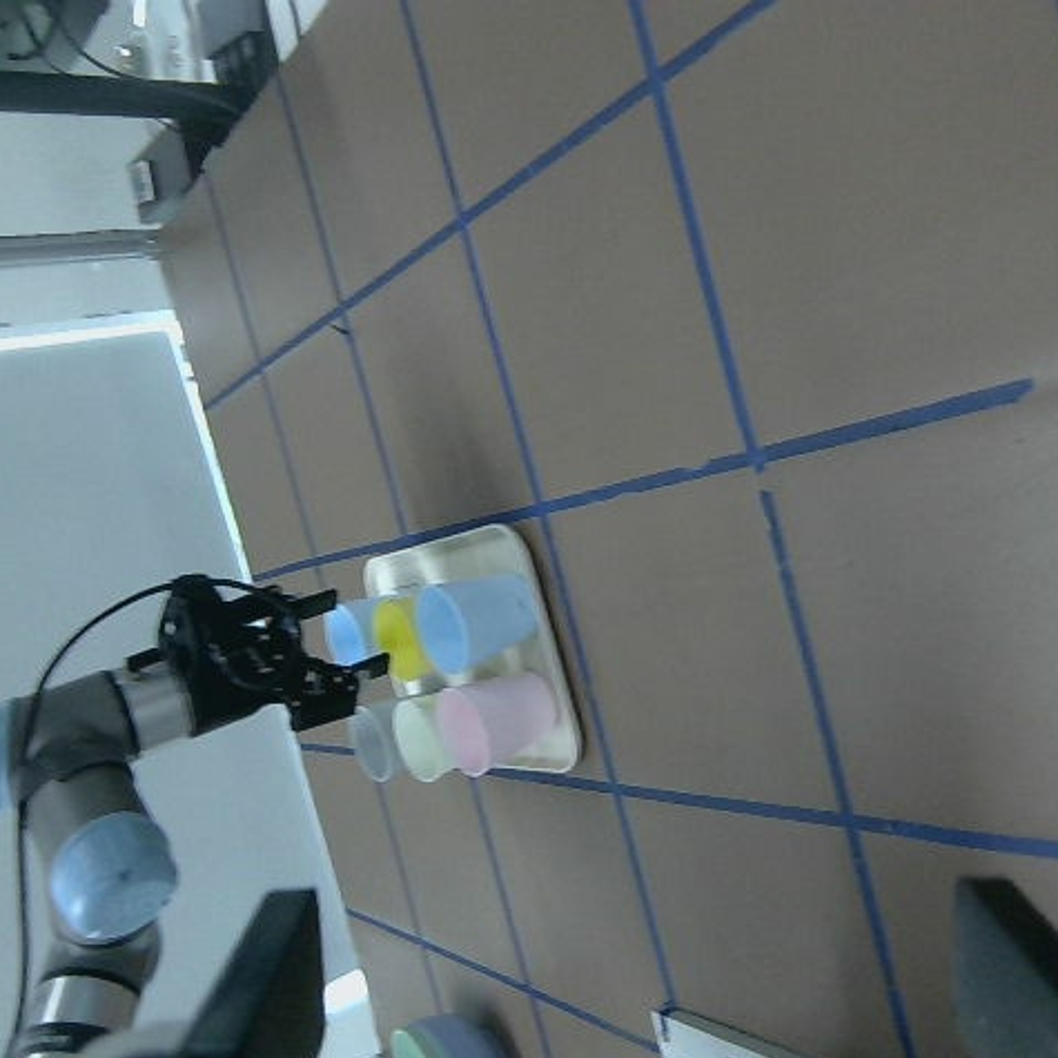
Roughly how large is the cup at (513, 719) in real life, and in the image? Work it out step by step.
Physical size ≈ 10.2 cm
Edges: (442, 738), (558, 708)
Size in the image = √((558 − 442)² + (738 − 708)²) = 120 px
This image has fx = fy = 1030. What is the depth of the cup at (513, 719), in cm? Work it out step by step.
Distance = focal length × physical size / size in the image = 1030 × 10.2 / 120 = 87.5 cm
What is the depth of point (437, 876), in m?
1.181
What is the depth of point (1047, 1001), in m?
0.118
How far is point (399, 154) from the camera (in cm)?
87.4
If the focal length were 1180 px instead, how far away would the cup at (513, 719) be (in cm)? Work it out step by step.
Distance = focal length × physical size / size in the image = 1180 × 10.2 / 120 = 100.3 cm
